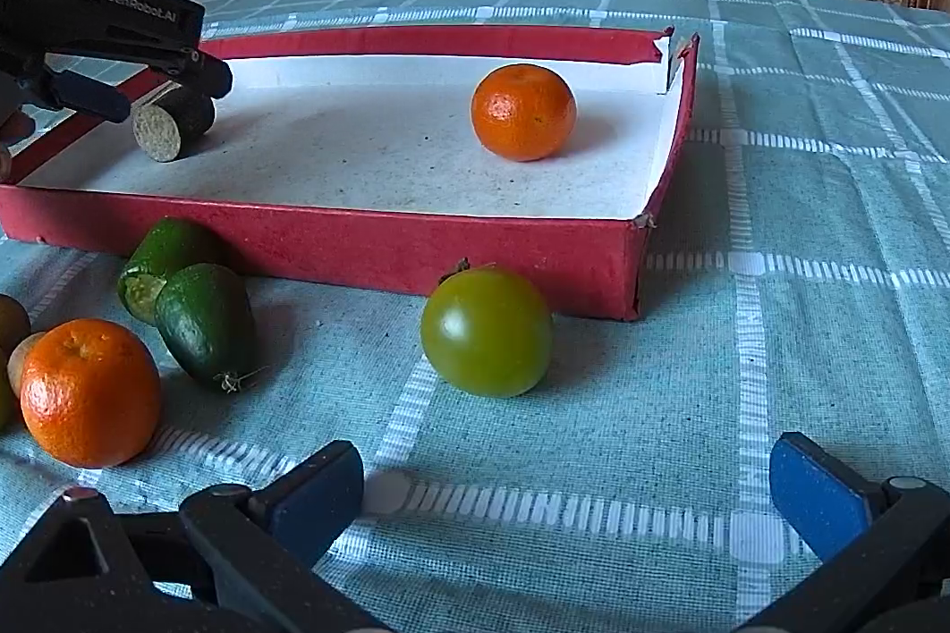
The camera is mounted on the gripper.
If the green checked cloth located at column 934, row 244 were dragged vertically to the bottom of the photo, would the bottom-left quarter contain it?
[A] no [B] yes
[A]

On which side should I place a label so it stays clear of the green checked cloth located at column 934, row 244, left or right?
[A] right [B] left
[B]

